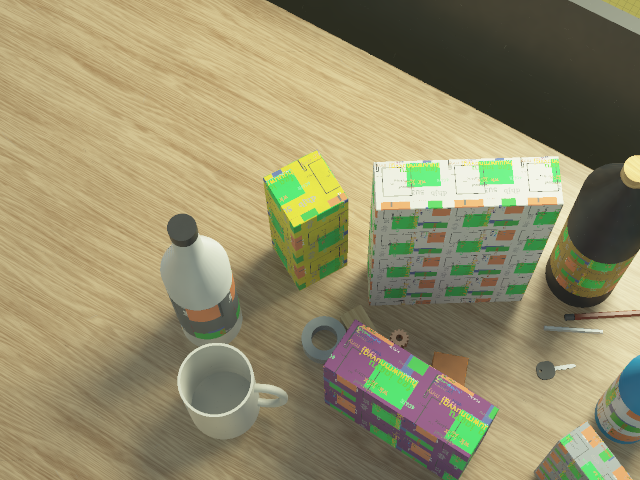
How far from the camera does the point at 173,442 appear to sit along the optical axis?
1411mm

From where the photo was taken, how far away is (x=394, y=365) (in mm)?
1273

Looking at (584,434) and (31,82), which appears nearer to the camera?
(584,434)

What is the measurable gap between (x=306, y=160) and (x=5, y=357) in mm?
460

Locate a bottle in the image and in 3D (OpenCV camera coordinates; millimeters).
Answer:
(200, 284), at (-128, 48, 1265)

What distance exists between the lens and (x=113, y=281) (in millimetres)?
1488

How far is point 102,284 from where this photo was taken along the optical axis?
4.877 feet

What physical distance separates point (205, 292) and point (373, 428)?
271mm

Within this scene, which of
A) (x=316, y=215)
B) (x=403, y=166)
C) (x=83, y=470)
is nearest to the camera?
(x=403, y=166)

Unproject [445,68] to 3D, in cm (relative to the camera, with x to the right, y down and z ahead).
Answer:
(18.0, -24.7, 169.9)

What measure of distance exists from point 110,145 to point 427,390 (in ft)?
1.863

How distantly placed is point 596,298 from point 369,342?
0.324 m

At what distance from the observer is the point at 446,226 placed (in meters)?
1.236

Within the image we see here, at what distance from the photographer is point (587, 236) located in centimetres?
128.5

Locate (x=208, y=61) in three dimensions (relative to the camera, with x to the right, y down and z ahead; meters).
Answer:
(-0.151, -0.242, 1.604)

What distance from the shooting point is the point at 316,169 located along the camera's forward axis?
4.301 ft

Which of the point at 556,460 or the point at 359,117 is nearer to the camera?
the point at 556,460

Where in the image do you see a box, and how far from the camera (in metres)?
(406,401), 1.258 metres

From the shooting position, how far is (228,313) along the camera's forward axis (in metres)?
1.370
